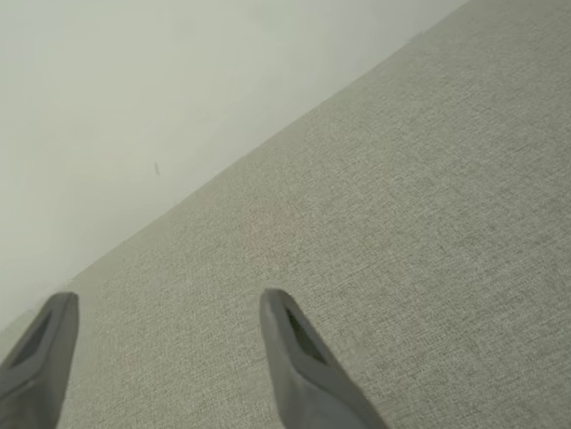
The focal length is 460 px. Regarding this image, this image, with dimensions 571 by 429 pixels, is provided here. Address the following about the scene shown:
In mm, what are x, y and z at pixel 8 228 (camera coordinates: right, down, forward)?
(-399, 13, 606)

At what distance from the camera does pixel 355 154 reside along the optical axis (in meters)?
0.33

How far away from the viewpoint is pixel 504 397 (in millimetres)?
170

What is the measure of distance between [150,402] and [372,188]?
18.1cm

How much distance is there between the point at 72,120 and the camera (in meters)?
0.57

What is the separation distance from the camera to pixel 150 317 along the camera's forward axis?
30.5 centimetres

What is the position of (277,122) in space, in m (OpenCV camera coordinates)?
(-0.013, -0.116, 0.622)

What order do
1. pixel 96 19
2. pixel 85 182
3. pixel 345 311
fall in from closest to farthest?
1. pixel 345 311
2. pixel 96 19
3. pixel 85 182

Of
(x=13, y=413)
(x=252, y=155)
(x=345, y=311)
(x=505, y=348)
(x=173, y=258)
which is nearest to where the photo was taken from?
(x=13, y=413)

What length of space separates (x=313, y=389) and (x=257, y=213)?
264 millimetres

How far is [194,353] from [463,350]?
0.14 m

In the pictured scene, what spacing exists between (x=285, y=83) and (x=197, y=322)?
0.40 meters

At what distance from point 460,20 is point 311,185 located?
0.21 meters

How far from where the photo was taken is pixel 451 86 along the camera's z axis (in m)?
0.34

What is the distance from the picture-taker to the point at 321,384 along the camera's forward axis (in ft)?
0.26

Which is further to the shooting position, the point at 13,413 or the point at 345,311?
the point at 345,311

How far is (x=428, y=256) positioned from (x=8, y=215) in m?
0.59

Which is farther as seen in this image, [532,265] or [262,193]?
[262,193]

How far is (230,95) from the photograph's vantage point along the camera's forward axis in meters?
0.60

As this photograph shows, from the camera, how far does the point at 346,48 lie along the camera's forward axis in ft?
1.98

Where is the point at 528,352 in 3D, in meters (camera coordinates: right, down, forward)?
(0.087, 0.051, 0.178)

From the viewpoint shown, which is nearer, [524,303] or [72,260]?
[524,303]

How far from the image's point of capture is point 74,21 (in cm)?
52.6
